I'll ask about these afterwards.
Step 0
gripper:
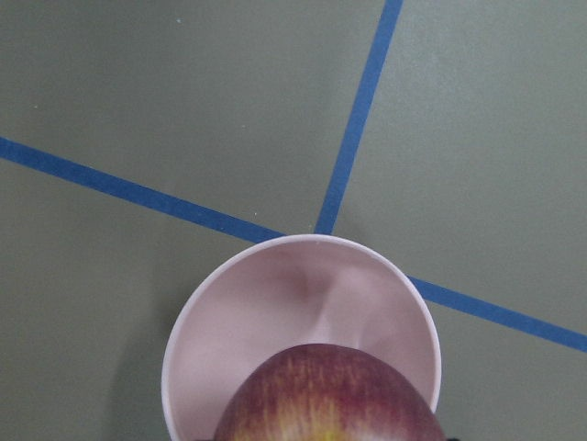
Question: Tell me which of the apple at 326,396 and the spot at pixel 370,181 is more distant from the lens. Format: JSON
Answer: {"answer": "spot at pixel 370,181"}

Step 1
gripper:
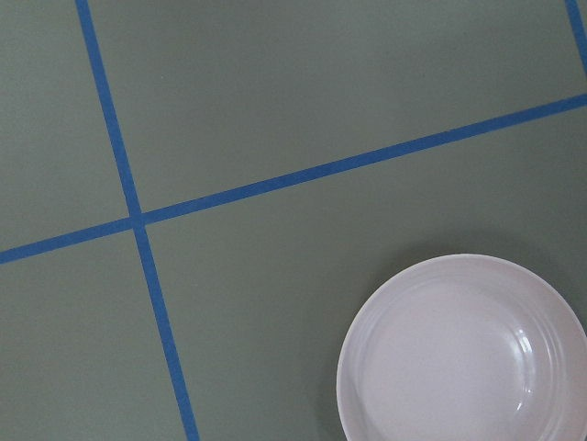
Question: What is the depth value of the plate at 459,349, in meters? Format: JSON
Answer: {"answer_m": 0.351}

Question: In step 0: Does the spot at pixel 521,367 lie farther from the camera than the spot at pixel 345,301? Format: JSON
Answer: {"answer": true}

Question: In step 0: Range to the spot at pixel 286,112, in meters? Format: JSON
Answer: {"answer_m": 0.242}

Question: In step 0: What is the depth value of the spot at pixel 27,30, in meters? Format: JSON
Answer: {"answer_m": 0.221}

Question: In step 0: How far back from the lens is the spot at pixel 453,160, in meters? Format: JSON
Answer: {"answer_m": 0.256}

